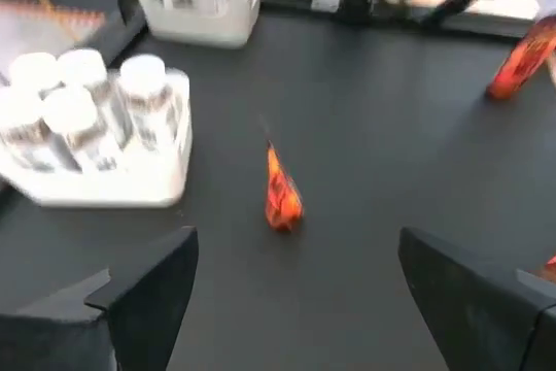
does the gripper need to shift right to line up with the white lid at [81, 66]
No.
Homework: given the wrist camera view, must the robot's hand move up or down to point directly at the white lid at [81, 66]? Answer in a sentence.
Seen from the hand camera, aiming at the white lid at [81, 66] calls for a shift up.
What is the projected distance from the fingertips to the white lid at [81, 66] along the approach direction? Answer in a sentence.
The along-axis distance from the fingertips to the white lid at [81, 66] works out to 26.4 centimetres.
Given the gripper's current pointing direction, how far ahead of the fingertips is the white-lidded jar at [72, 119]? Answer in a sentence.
In the gripper's forward direction, the gap from the tips to the white-lidded jar at [72, 119] measures 20.6 centimetres.
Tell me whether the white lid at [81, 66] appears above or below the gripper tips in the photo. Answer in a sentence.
The white lid at [81, 66] appears above the gripper tips in the photo.
